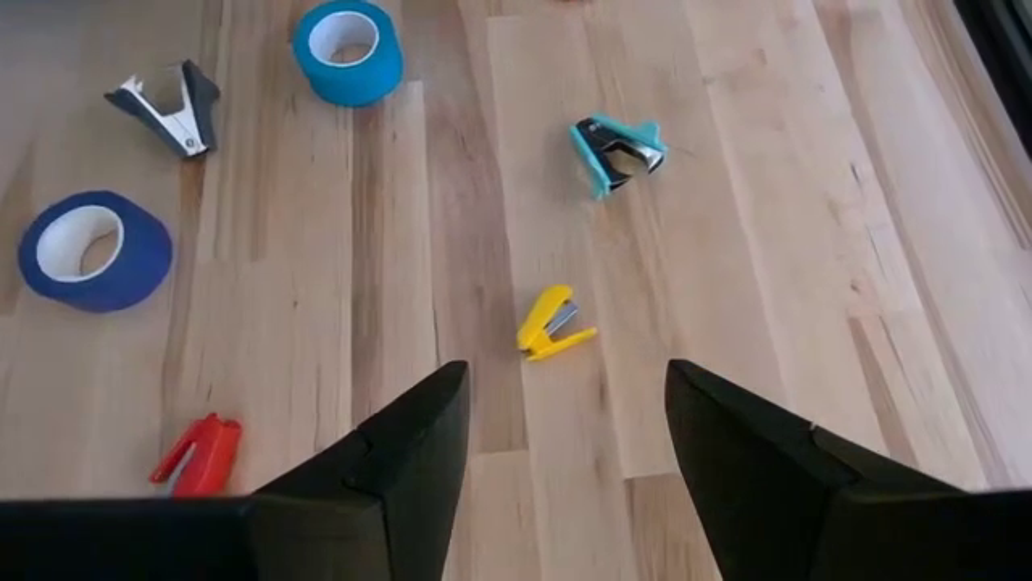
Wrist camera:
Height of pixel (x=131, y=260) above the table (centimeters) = 2
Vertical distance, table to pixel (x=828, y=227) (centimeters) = 0
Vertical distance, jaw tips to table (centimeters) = 16
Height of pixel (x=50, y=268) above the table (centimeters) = 2
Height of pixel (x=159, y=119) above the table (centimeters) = 2
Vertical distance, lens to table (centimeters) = 27
